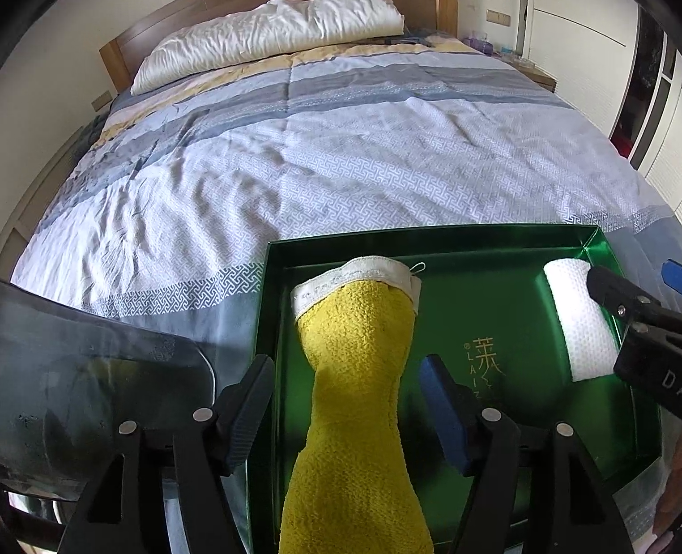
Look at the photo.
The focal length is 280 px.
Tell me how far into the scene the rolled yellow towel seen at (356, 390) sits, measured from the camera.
~4.7 inches
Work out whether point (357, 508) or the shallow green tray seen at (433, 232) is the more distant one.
The shallow green tray seen at (433, 232)
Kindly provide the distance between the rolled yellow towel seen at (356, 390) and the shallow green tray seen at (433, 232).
~4.9 inches
